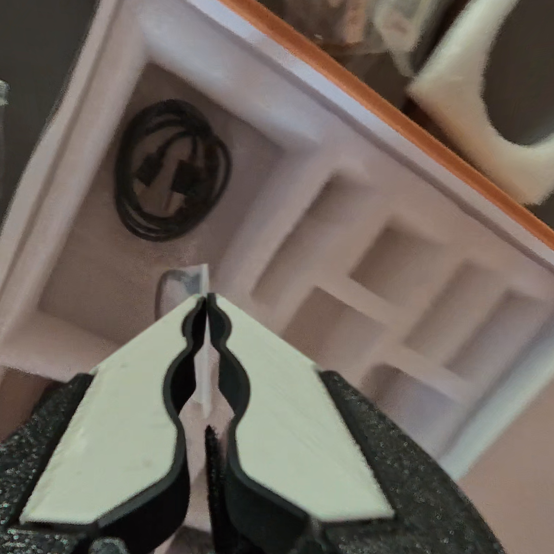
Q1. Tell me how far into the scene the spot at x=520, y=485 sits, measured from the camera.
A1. 0.290 m.

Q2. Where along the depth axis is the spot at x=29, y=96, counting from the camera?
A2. 0.217 m.

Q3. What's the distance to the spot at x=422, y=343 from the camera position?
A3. 0.244 m.

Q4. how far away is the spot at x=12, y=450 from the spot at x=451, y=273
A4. 0.226 m.

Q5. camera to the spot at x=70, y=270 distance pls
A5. 0.228 m.

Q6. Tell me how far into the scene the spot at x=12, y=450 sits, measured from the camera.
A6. 0.063 m.

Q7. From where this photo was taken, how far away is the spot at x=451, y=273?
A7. 0.236 m.

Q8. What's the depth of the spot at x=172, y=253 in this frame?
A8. 0.244 m.

